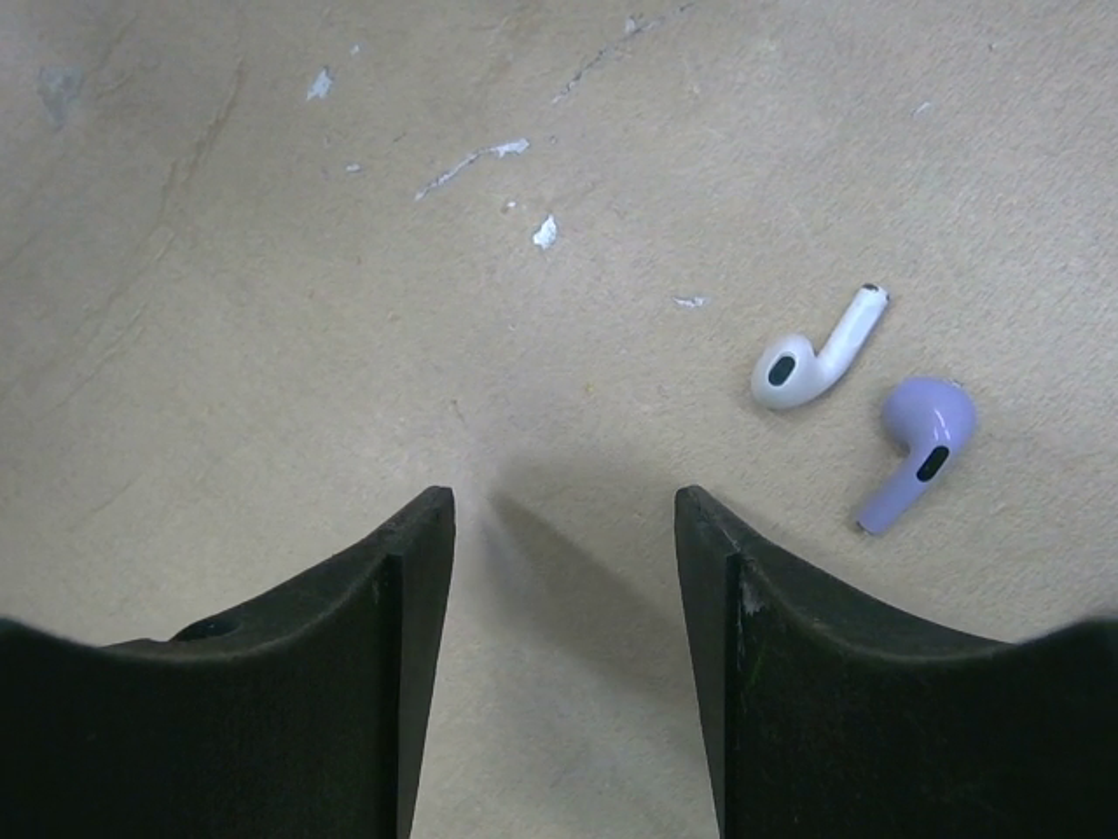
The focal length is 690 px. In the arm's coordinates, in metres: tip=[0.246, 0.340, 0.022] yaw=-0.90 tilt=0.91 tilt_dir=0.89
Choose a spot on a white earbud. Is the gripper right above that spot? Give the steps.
White earbud: pixel (790, 374)
Spot straight below the gripper: (577, 496)
Error right in the image ≈ 0.047 m
Error up in the image ≈ 0.027 m
Image right, in the arm's axes = (cos(yaw), sin(yaw)) = (cos(-0.90), sin(-0.90)) = (0.622, -0.783)
Image up, in the arm's axes = (-sin(yaw), cos(yaw)) = (0.783, 0.622)
Move = error right × image right + error up × image up = 0.047 × (0.622, -0.783) + 0.027 × (0.783, 0.622) = (0.050, -0.020) m
Goal = tip + move = (0.246, 0.340) + (0.050, -0.020) = (0.296, 0.320) m
Length of the move = √(0.050² + (-0.020)²) = 0.054 m
Lined up (within 0.02 m)? 0.054 ≥ 0.02, so no
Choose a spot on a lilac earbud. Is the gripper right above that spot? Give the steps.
Lilac earbud: pixel (930, 415)
Spot straight below the gripper: (577, 496)
Error right in the image ≈ 0.073 m
Error up in the image ≈ 0.019 m
Image right, in the arm's axes = (cos(yaw), sin(yaw)) = (cos(-0.90), sin(-0.90)) = (0.622, -0.783)
Image up, in the arm's axes = (-sin(yaw), cos(yaw)) = (0.783, 0.622)
Move = error right × image right + error up × image up = 0.073 × (0.622, -0.783) + 0.019 × (0.783, 0.622) = (0.060, -0.045) m
Goal = tip + move = (0.246, 0.340) + (0.060, -0.045) = (0.306, 0.295) m
Length of the move = √(0.060² + (-0.045)²) = 0.075 m
Lined up (within 0.02 m)? 0.075 ≥ 0.02, so no
